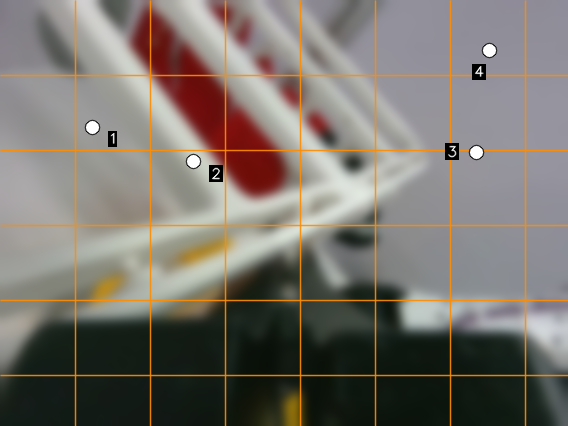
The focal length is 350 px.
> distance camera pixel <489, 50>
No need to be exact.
I'd estimate 52cm.
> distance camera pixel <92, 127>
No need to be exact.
61cm.
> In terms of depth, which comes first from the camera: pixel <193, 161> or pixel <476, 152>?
Closer: pixel <193, 161>
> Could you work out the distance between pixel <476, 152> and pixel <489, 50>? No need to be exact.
Best guess: 16cm.
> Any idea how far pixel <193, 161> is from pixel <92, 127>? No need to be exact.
61cm
